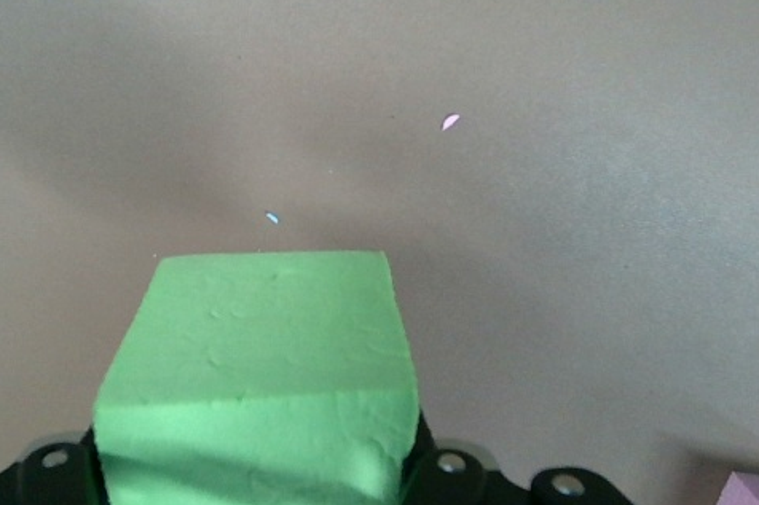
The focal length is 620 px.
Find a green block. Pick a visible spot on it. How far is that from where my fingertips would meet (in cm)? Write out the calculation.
Where the fingertips would meet: pixel (269, 422), depth ≈ 16.4 cm
Green block: pixel (259, 408), depth ≈ 11.1 cm
Forward = object depth − fingertip depth = 11.1 − 16.4 = -5.3 cm
Right of the fingertips ≈ 0.2 cm
Down from the fingertips ≈ -2.3 cm
Distance = √(forward² + right² + down²) = √((-5.3)² + 0.2² + (-2.3)²) = 5.8 cm
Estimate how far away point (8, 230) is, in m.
0.297
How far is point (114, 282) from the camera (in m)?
0.303
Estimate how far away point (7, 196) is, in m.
0.293
